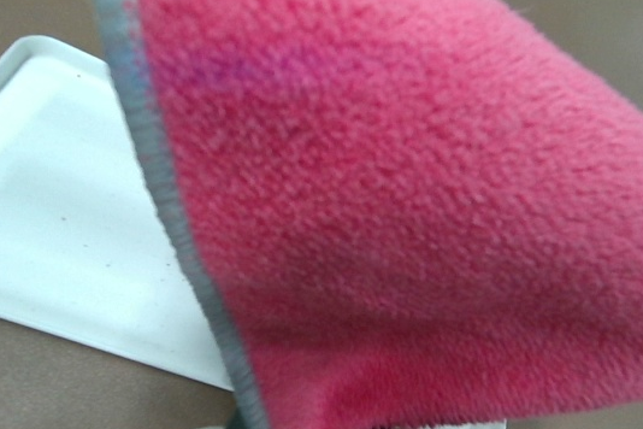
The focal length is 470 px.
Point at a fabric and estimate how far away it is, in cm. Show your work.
Position in the image: (429, 225)
Endpoints: (165, 222), (627, 102)
Apparent size = √((627 − 165)² + (222 − 102)²) = 477 px
Real size ≈ 7.2 cm
Depth = focal length × real size / apparent size = 470 × 7.2 / 477 = 7.1 cm
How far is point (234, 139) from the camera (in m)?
0.063
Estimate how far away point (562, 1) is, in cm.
38.0
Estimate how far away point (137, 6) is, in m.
0.056
